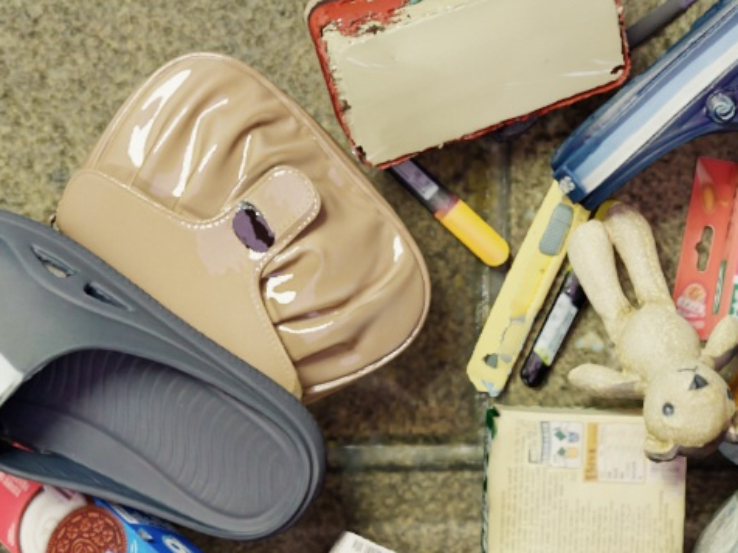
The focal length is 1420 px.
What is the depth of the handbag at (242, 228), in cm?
78.7
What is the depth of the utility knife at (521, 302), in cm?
85.2
